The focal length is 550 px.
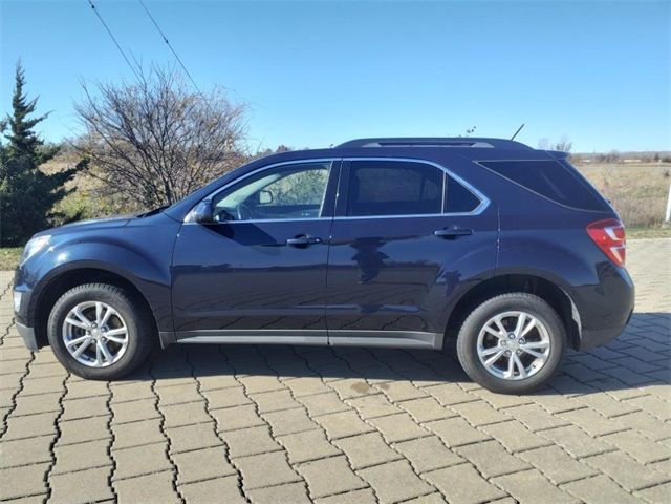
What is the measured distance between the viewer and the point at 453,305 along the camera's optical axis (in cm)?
388

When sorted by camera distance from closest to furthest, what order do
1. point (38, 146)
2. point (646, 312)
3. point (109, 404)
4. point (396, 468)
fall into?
1. point (396, 468)
2. point (109, 404)
3. point (646, 312)
4. point (38, 146)

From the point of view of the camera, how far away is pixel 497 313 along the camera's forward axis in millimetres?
3875

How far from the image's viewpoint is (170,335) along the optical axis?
4.07m

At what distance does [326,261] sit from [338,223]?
29 centimetres

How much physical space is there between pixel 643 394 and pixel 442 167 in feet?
7.15

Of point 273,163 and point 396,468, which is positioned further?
point 273,163

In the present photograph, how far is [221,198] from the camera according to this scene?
13.5 feet

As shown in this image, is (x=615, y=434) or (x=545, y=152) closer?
(x=615, y=434)

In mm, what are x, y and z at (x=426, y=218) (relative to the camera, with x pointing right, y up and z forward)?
(645, 235, 3916)

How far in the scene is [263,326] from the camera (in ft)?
13.2

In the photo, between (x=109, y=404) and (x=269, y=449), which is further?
(x=109, y=404)

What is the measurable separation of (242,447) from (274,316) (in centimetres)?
106

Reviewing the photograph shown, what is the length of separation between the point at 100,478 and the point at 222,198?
2.05m

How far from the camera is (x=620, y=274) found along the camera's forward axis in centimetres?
387

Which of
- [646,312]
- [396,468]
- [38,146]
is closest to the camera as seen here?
[396,468]

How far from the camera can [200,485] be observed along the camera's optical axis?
2.79 metres

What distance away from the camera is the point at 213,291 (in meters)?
3.97

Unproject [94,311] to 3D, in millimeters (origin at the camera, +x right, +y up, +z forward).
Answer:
(-1795, -442, 4105)

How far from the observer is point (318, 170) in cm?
413

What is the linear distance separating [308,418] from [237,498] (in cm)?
93

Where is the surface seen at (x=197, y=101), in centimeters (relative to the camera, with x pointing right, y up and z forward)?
(-296, 323, 1180)

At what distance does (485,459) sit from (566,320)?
55.7 inches
